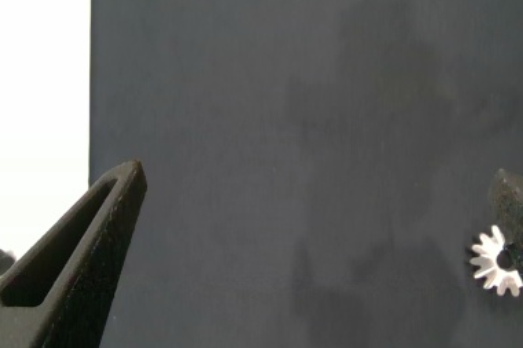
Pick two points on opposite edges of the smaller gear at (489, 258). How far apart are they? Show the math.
Actual size ≈ 4.4 cm
Opposite edges: (480, 236), (504, 293)
Size in the image = √((504 − 480)² + (293 − 236)²) = 62 px
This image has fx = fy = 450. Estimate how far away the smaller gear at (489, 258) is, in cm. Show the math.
Distance from the camera = focal length × actual size / size in the image = 450 × 4.4 / 62 = 31.9 cm
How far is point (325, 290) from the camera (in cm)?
37.4
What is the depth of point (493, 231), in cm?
34.3
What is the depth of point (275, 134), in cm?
39.7
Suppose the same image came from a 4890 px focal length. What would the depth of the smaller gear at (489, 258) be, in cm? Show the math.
Distance from the camera = focal length × actual size / size in the image = 4890 × 4.4 / 62 = 347.0 cm
